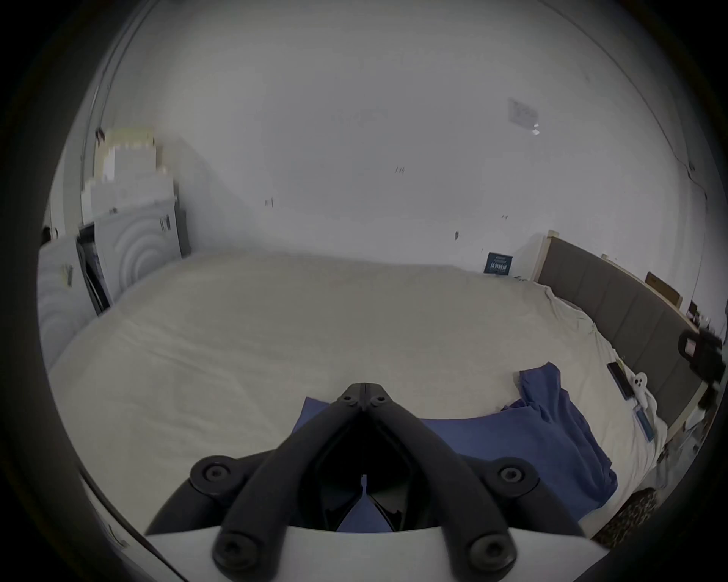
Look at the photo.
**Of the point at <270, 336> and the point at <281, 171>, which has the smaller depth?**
The point at <270, 336>

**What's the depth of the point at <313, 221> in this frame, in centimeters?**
102.0 cm

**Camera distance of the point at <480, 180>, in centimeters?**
89.1 cm

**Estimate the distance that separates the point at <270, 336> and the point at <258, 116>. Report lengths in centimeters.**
108.8 cm

